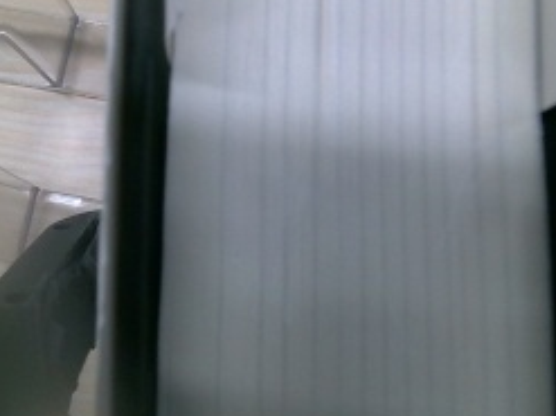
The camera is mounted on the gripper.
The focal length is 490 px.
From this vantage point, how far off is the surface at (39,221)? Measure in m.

0.245 m.

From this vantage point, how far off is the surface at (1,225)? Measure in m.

0.243 m.

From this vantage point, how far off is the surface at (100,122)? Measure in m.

0.254 m.

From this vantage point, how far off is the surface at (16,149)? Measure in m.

0.249 m.

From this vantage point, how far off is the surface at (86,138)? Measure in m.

0.253 m.

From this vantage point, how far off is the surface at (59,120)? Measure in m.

0.252 m.

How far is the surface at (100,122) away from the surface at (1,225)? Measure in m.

0.076 m.

